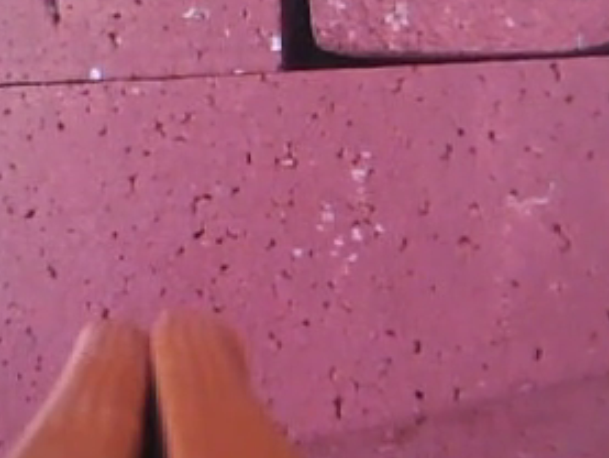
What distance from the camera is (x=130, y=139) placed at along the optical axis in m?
0.236

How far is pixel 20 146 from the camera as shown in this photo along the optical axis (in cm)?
24.0

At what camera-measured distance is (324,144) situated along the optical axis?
0.755 ft

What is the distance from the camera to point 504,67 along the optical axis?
223 mm

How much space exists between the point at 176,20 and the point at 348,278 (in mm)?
66

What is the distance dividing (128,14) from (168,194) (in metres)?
0.041

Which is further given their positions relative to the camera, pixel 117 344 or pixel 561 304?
pixel 561 304

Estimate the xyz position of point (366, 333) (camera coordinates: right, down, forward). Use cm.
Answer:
(1.2, 2.1, 23.4)

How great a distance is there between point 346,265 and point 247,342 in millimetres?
28

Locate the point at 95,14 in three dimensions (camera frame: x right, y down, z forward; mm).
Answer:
(-46, -48, 235)

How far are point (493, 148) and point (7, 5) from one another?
0.111m

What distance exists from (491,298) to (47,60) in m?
0.108

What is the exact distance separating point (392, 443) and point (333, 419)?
19mm

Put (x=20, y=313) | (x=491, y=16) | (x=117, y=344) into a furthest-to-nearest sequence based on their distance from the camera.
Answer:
(x=20, y=313) > (x=491, y=16) > (x=117, y=344)

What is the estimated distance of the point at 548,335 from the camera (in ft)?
0.750

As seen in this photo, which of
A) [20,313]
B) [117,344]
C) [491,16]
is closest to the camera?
[117,344]

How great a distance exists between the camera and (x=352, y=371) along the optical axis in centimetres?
23.5

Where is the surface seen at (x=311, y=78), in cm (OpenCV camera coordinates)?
(0.2, -3.2, 22.9)

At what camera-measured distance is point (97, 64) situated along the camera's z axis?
23.7 cm

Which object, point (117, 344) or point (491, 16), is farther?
point (491, 16)

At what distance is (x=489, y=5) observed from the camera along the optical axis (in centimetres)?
22.3

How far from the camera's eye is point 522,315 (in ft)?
0.751
